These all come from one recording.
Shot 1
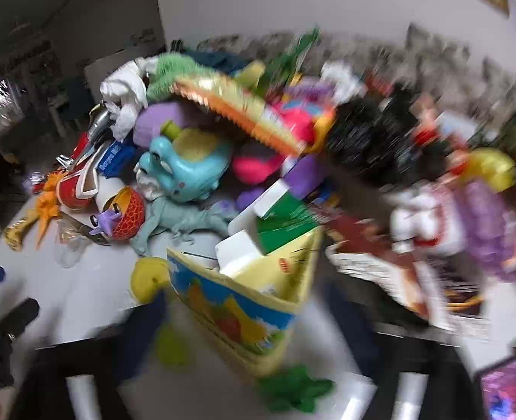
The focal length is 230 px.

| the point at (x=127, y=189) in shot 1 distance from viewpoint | 19.1cm |
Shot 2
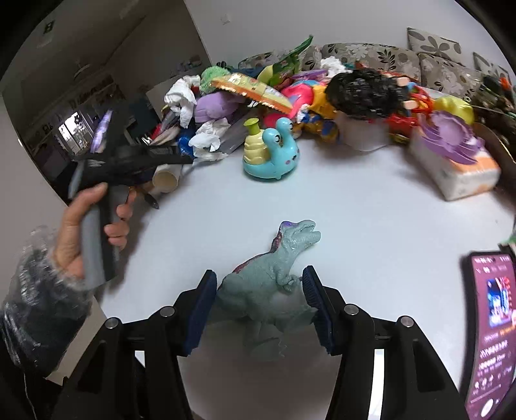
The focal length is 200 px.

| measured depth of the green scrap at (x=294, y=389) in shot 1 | 9.6cm |
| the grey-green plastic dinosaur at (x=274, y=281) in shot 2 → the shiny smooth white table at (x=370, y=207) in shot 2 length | 10.9cm |
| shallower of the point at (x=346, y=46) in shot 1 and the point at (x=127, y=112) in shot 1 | the point at (x=127, y=112) in shot 1 |
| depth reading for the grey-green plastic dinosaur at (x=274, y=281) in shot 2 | 13.2cm |
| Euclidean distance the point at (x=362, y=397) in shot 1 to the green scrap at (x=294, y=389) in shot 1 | 5.0cm |
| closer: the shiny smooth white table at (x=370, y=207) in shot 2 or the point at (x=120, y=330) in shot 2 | the point at (x=120, y=330) in shot 2 |
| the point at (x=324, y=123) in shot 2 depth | 21.6cm |
